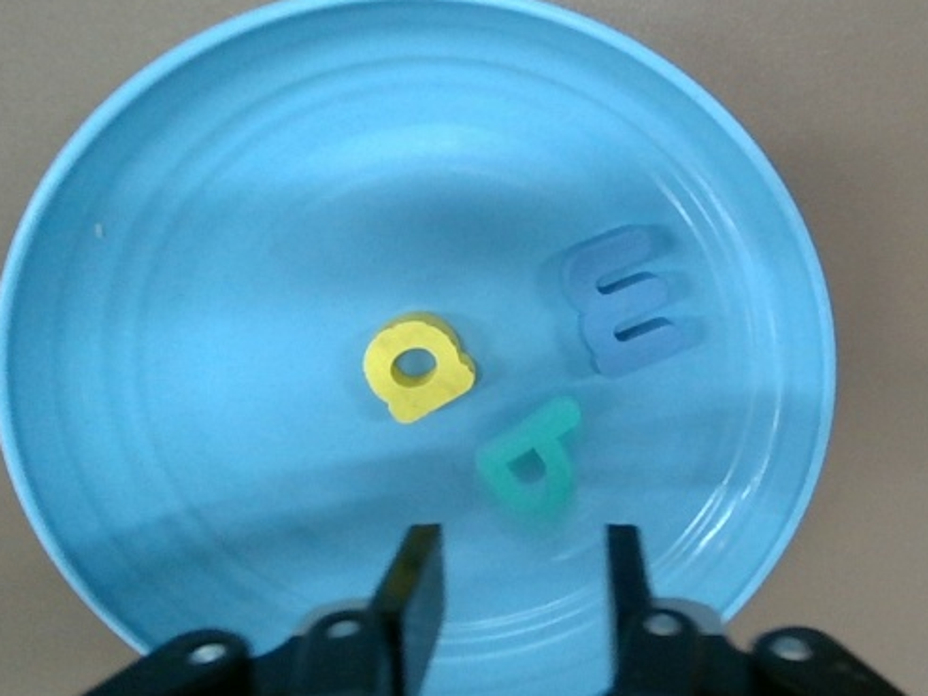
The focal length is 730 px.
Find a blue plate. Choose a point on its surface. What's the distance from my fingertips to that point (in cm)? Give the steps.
Where the fingertips would meet: at (521, 565), depth ≈ 16.4 cm
Blue plate: at (129, 208), depth ≈ 16.3 cm
Forward = object depth - fingertip depth = 16.3 - 16.4 = -0.1 cm
Right of the fingertips ≈ -8.8 cm
Down from the fingertips ≈ -8.0 cm
Total distance = √(forward² + right² + down²) = √((-0.1)² + (-8.8)² + (-8.0)²) = 11.9 cm
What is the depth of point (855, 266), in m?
0.20
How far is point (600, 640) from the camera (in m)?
0.21
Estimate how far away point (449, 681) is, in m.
0.20
